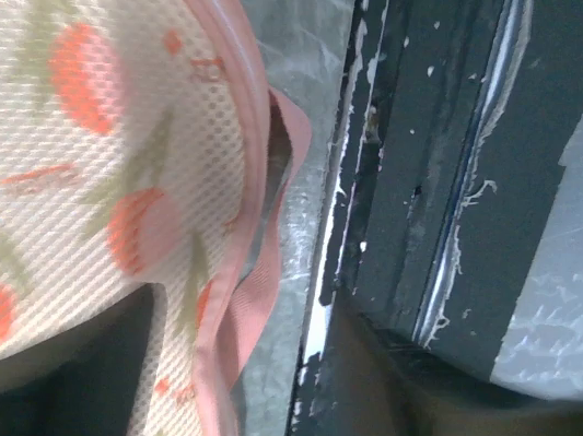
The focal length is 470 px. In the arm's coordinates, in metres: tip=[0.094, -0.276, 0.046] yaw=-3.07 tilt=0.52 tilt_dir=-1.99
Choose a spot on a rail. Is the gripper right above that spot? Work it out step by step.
Rail: at (424, 192)
Going straight down, the gripper lands at: (228, 257)
Error right in the picture ≈ 0.093 m
Error up in the picture ≈ 0.009 m
Picture right, in the arm's axes = (cos(yaw), sin(yaw)) = (cos(-3.07), sin(-3.07)) = (-0.997, -0.072)
Picture up, in the arm's axes = (-sin(yaw), cos(yaw)) = (0.072, -0.997)
Move = error right · picture right + error up · picture up = 0.093 · (-0.997, -0.072) + 0.009 · (0.072, -0.997) = (-0.092, -0.016) m
Target = tip + move = (0.094, -0.276) + (-0.092, -0.016) = (0.002, -0.292) m
Distance to move = √((-0.092)² + (-0.016)²) = 0.093 m
Lined up (within 0.02 m)? 0.093 ≥ 0.02, so no
